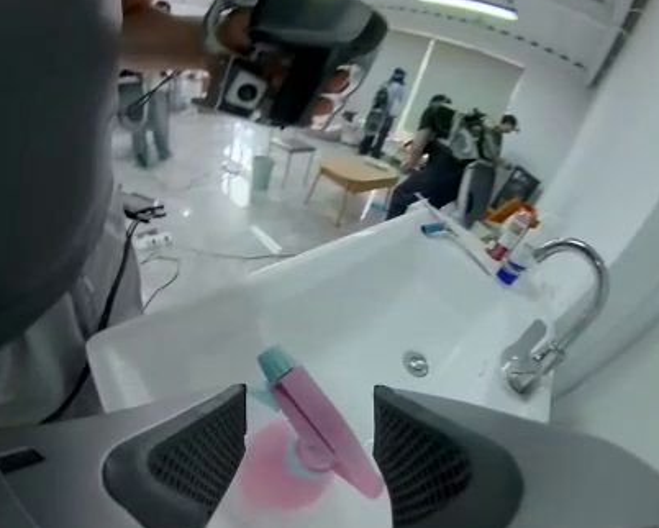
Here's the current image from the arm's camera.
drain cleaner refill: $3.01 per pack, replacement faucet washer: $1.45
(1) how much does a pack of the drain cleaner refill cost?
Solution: a pack of the drain cleaner refill costs $3.01.
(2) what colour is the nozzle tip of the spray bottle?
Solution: the nozzle tip is teal.
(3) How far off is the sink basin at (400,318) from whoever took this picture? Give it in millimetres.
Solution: Around 458 millimeters
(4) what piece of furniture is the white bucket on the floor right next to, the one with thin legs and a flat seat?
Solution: stool
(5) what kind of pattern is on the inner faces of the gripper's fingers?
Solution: a dark grid of small holes
